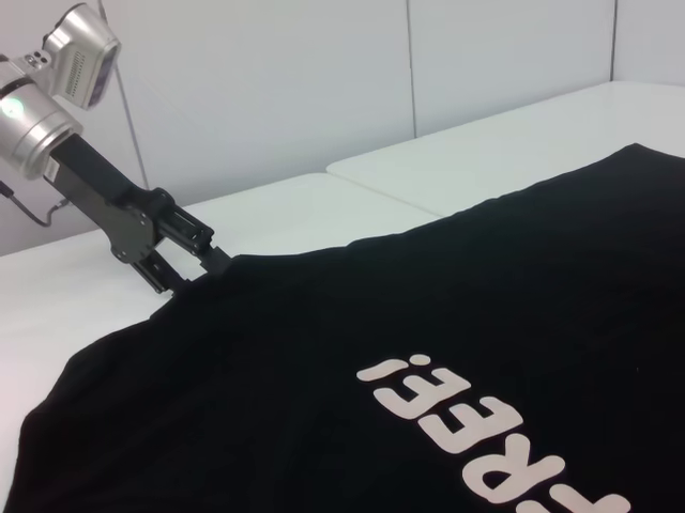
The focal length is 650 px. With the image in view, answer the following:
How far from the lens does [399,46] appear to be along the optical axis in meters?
0.907

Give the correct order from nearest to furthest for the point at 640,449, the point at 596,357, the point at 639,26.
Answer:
the point at 640,449, the point at 596,357, the point at 639,26

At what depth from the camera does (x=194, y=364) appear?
44.4cm

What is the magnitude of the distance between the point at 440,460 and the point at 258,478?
9.4 centimetres

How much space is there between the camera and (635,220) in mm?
592

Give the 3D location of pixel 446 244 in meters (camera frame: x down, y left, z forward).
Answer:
(-0.013, -0.089, 0.589)

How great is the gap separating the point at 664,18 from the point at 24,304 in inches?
38.20

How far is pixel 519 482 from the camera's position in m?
0.314

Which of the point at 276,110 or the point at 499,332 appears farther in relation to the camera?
the point at 276,110

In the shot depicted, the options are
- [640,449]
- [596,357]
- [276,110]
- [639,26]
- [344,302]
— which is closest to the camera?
[640,449]

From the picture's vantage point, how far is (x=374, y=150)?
948 millimetres

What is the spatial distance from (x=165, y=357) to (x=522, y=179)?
45.9 cm

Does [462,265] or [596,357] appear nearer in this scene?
[596,357]

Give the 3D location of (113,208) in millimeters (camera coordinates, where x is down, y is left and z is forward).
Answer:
(-39, 185, 513)

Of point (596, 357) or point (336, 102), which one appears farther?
point (336, 102)

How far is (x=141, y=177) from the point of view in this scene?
0.805 meters

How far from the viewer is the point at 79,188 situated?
1.672ft

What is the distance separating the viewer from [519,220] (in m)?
0.621

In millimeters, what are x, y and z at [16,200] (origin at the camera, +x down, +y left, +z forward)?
(-65, 372, 733)

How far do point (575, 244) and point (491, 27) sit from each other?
1.721 feet

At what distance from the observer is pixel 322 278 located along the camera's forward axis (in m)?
0.548

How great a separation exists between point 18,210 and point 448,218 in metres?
0.490

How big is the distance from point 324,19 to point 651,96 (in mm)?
523
